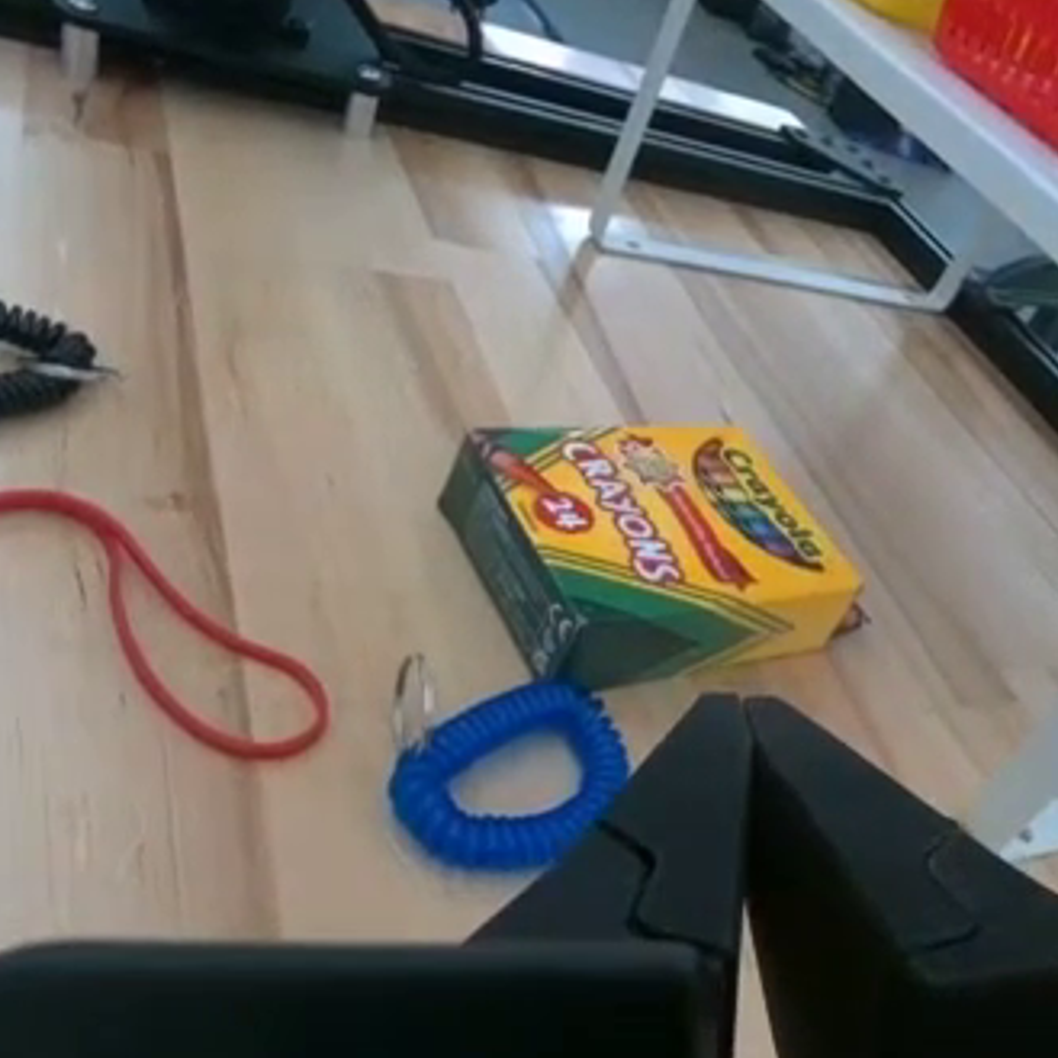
**Say which is more distant from the camera: the blue coil at (477,840) or the box at (660,567).**
The box.

**Width of the box at (660,567) please.**
10.5 centimetres.

